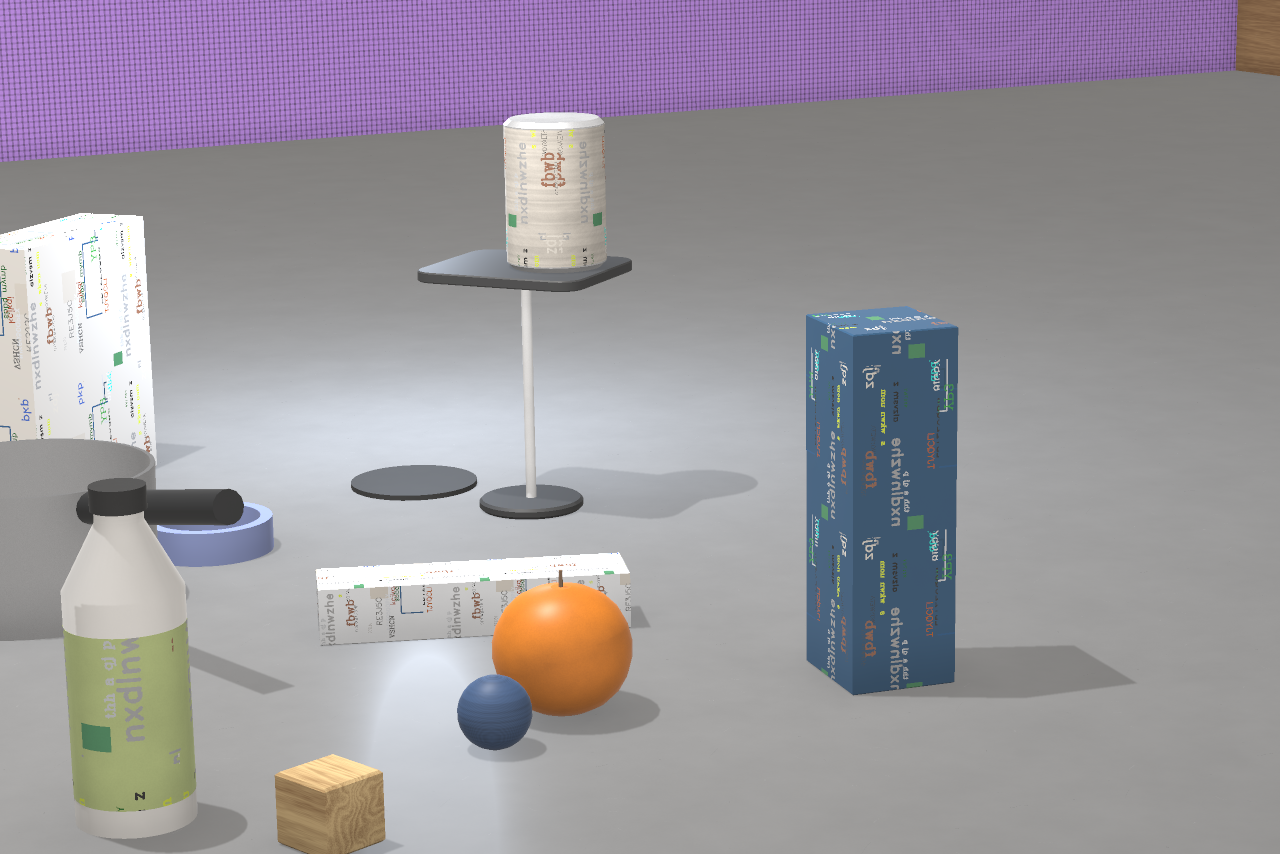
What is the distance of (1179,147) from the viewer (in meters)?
4.08

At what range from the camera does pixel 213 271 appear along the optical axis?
3161mm

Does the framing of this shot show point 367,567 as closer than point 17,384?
Yes

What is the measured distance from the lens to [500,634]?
1612 mm

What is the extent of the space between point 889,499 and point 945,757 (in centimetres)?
16.9

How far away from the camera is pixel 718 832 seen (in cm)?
144.5

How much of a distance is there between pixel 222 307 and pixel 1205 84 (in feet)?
8.18

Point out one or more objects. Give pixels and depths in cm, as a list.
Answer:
- can (555,192): 200.7 cm
- cube (330,806): 140.8 cm

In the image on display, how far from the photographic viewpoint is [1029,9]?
490.8cm

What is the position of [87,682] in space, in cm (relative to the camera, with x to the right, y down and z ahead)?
(-28.6, 13.2, 143.5)

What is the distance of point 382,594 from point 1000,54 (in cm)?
332.1

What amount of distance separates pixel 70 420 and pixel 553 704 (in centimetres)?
67.1

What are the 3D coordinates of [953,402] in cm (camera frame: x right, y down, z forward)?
(18.6, -1.4, 163.9)

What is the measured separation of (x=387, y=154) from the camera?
414.9 centimetres

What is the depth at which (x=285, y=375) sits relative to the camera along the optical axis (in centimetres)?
259.2

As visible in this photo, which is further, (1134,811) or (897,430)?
(897,430)

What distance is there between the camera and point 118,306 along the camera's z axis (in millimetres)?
2180

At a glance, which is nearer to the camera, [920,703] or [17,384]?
[920,703]
